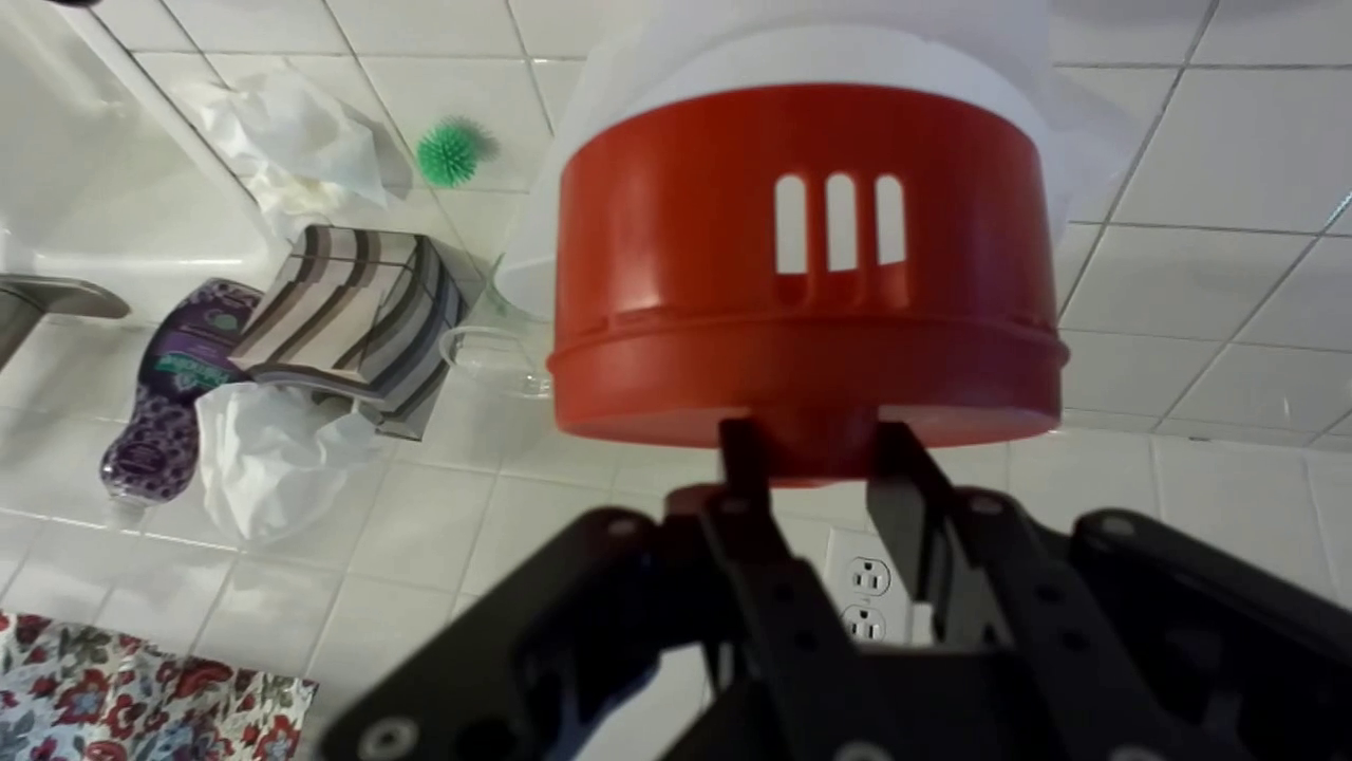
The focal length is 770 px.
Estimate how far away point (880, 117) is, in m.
0.141
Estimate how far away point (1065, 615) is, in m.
0.093
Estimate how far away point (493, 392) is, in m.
0.764
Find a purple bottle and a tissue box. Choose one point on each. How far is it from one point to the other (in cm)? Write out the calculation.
Purple bottle: pixel (148, 468), depth ≈ 66.7 cm
Tissue box: pixel (359, 308), depth ≈ 58.3 cm
Difference across the image ≈ 25.2 cm
Depth difference = 66.7 - 58.3 = 8.4 cm
Total distance = √(difference across the image² + depth difference²) = √(25.2² + 8.4²) = 26.6 cm
